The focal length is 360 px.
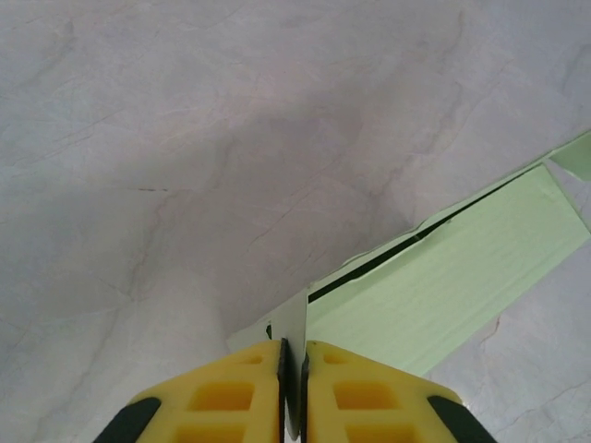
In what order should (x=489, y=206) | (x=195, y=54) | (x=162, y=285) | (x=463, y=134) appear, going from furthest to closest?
(x=463, y=134) → (x=195, y=54) → (x=162, y=285) → (x=489, y=206)

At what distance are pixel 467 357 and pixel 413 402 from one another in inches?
8.40

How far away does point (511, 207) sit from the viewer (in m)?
0.152

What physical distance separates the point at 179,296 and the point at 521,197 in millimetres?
182

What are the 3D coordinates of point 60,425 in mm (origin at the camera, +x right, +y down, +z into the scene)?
(-115, 101, 179)

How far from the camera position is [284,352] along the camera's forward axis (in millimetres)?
85

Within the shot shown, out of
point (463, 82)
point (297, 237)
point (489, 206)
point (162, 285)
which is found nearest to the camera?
point (489, 206)

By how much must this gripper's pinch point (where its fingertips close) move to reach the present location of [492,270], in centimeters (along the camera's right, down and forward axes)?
(8.0, -1.6, 5.1)

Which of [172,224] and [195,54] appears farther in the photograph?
[195,54]

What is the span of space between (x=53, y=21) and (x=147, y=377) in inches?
9.82

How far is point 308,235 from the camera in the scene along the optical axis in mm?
243

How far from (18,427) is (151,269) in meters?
0.096

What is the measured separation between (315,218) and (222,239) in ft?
0.212

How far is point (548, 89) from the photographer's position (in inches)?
13.85

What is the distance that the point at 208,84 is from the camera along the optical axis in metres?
0.264

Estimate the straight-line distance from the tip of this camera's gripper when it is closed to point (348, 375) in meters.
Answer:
0.026

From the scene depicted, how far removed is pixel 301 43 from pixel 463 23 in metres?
0.179

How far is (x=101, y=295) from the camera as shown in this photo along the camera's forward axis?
0.202 metres

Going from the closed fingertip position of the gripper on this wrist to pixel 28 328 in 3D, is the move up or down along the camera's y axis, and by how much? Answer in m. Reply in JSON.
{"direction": "down", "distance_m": 0.020}

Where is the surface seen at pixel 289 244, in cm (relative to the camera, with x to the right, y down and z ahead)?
(0.0, 1.4, 23.8)

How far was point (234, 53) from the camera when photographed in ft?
0.916

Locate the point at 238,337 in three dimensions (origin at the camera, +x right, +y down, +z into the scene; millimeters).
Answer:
(-30, 66, 209)

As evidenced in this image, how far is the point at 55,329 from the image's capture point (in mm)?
192

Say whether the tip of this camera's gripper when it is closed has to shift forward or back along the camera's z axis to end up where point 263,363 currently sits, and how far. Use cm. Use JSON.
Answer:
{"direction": "back", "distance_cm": 1.7}

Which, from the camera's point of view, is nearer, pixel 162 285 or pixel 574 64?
pixel 162 285

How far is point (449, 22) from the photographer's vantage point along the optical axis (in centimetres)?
35.2

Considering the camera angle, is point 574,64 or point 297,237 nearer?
point 297,237
